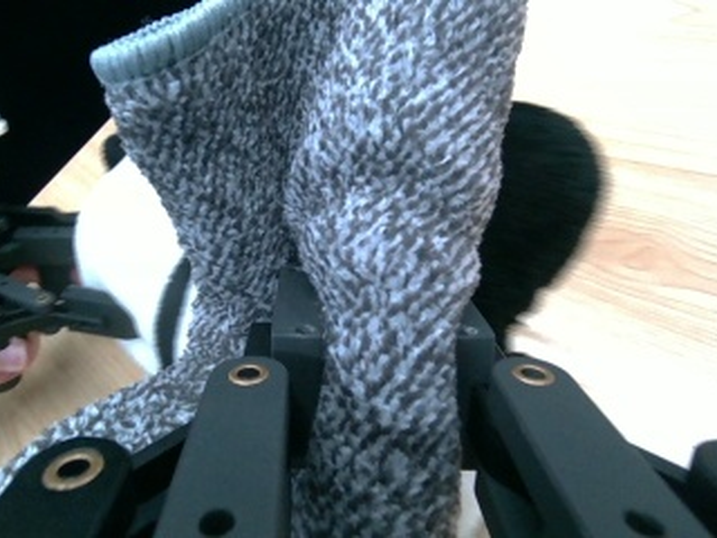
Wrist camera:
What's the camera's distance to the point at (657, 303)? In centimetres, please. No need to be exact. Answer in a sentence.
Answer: In this image, the depth of the point at (657, 303) is roughly 23 cm.
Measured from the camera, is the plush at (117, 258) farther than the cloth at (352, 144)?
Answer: yep
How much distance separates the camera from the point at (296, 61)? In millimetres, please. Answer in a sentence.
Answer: From the lens, the point at (296, 61) is about 90 mm away.
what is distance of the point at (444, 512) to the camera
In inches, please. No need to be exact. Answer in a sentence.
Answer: From where the picture was taken, the point at (444, 512) is about 3 in away.
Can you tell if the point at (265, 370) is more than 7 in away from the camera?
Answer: nope
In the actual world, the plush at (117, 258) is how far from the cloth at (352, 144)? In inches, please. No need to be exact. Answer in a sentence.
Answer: The straight-line distance between the plush at (117, 258) and the cloth at (352, 144) is 7 in.
